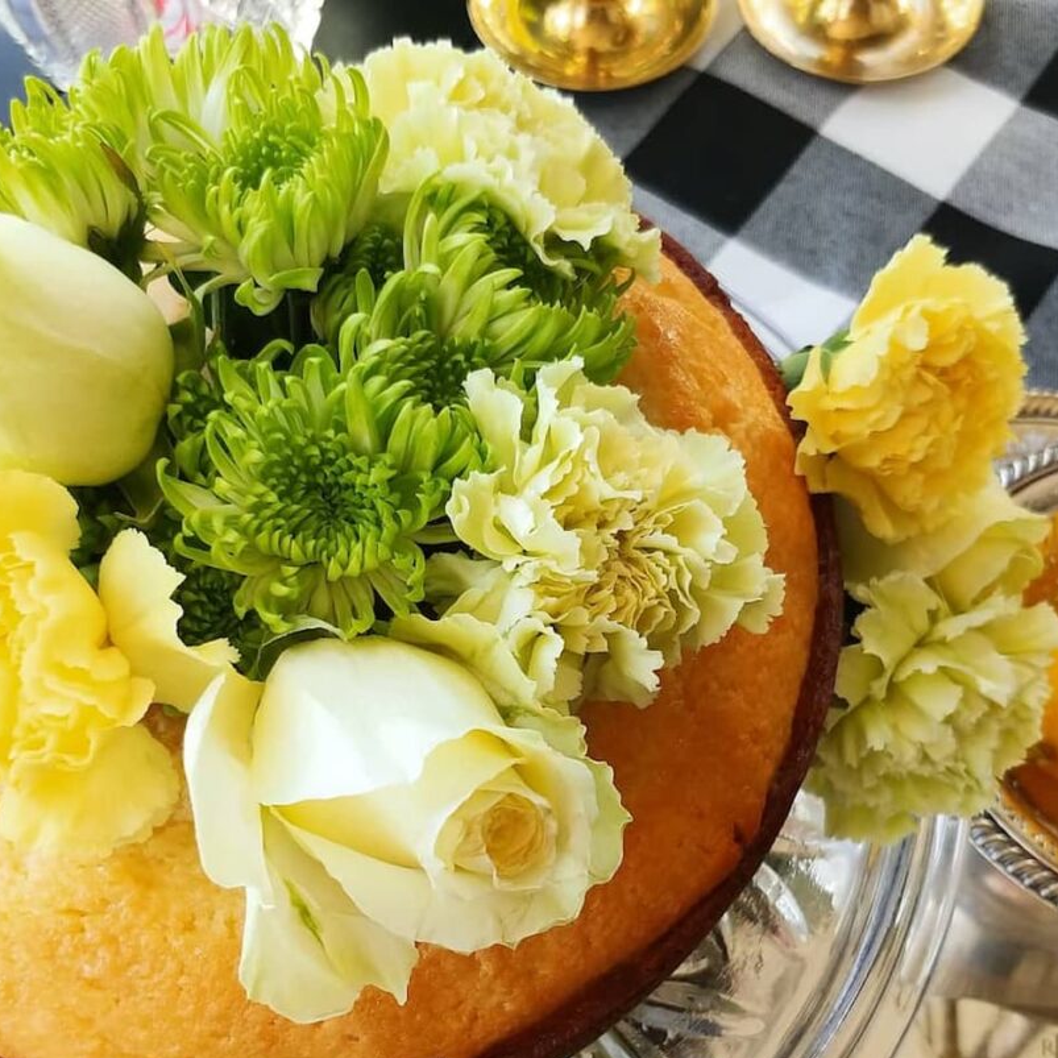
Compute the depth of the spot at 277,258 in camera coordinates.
approx. 38.0cm
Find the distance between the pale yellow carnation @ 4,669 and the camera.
approx. 37.2cm
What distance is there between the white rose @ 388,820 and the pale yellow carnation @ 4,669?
approx. 7.7cm
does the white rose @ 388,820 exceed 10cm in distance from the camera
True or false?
true
